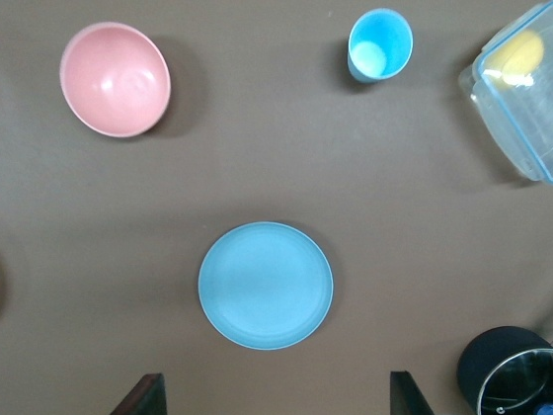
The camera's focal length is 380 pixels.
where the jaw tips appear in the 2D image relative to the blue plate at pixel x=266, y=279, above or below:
Below.
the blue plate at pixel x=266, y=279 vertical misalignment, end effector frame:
Down 51 mm.
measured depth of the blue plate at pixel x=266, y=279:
586 mm.
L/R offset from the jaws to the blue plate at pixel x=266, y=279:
Left 44 mm.
